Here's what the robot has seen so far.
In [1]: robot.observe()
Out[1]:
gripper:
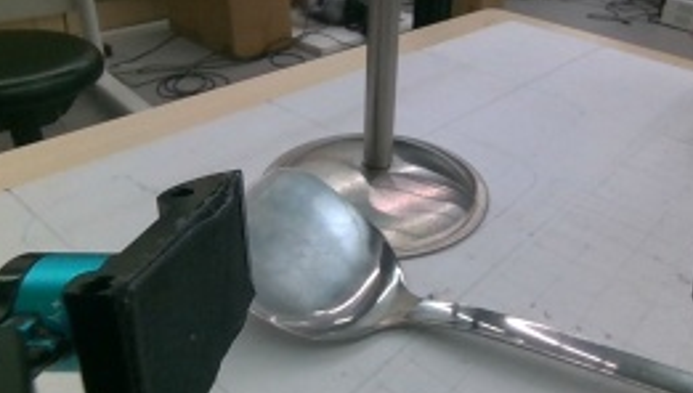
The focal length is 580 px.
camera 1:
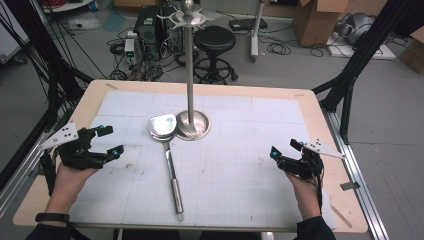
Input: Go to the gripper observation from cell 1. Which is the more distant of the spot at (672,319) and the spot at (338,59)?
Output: the spot at (338,59)
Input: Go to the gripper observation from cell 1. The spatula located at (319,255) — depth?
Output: about 27.5 centimetres
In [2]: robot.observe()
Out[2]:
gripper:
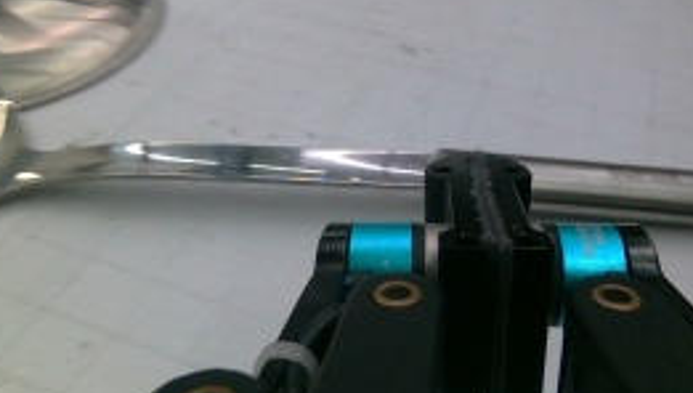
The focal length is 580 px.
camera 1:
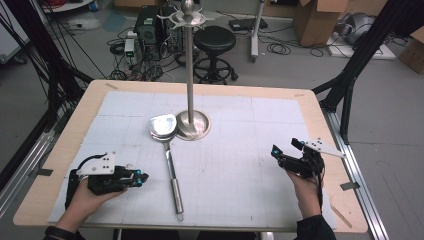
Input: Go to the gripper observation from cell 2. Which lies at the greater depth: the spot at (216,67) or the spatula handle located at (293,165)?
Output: the spot at (216,67)
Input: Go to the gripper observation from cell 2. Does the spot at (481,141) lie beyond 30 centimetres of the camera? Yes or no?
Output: no
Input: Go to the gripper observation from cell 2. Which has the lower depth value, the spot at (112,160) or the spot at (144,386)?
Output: the spot at (144,386)
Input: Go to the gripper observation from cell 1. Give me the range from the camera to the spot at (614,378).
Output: about 24.7 centimetres
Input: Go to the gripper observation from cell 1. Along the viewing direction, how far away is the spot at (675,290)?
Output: about 29.8 centimetres
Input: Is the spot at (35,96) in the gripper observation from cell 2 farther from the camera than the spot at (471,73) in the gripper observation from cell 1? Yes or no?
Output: no
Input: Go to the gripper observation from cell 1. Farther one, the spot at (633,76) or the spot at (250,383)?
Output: the spot at (633,76)
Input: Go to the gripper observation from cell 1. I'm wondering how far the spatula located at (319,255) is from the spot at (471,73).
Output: about 35.3 centimetres
